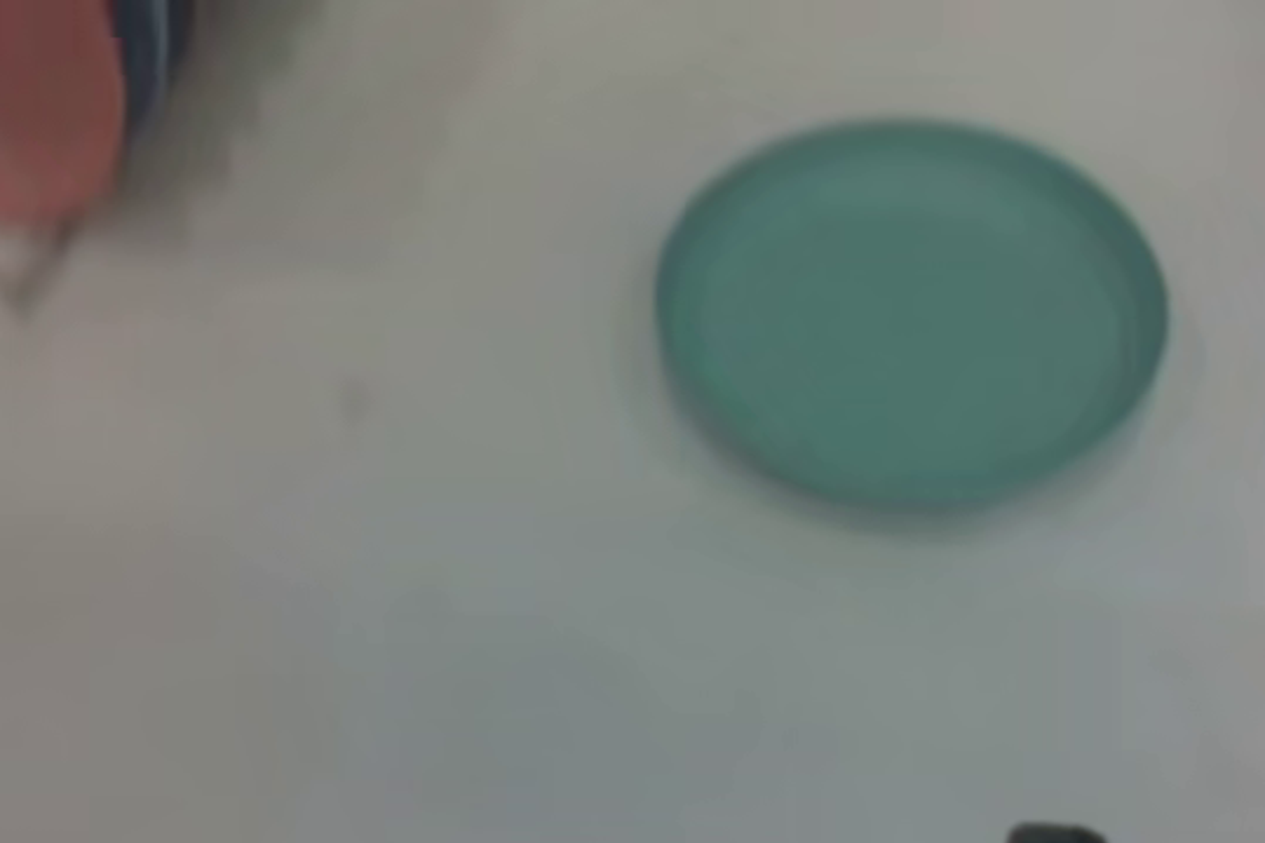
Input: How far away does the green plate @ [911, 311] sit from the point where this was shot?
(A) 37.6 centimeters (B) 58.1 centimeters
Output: (B) 58.1 centimeters
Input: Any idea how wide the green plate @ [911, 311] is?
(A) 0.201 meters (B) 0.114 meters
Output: (A) 0.201 meters
